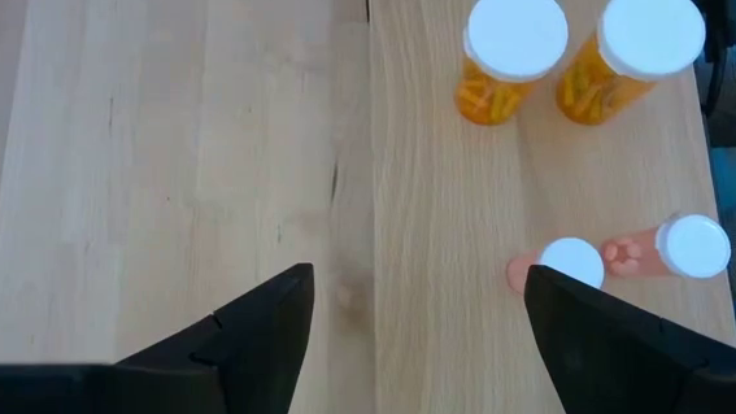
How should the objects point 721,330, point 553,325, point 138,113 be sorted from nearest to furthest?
point 553,325 → point 721,330 → point 138,113

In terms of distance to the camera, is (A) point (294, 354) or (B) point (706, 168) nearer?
(A) point (294, 354)

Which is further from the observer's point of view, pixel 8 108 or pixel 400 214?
pixel 8 108

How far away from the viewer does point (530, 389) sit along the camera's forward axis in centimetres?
21.8

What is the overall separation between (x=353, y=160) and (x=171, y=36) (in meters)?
0.17

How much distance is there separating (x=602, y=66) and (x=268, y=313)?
0.638ft

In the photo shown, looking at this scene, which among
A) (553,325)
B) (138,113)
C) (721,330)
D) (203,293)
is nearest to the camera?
(553,325)

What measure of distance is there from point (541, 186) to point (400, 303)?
4.16 inches

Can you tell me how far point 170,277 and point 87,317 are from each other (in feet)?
0.20

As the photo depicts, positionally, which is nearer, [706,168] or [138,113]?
[706,168]

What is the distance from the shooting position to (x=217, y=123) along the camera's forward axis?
308mm

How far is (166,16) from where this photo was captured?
1.076 feet

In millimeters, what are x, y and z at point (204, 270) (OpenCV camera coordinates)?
(-111, 43, 287)

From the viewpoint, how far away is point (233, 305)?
0.08 metres

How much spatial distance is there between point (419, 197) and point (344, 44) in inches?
5.68

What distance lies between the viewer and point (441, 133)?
0.818 feet

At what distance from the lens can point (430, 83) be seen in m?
0.26

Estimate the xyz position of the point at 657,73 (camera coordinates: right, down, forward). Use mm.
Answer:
(127, -59, 180)

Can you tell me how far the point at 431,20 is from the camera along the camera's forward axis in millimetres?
264

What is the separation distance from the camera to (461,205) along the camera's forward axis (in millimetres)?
240

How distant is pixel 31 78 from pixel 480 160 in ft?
1.10

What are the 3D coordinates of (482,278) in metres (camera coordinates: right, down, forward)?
(0.064, 0.040, 0.231)

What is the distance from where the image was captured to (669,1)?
185mm
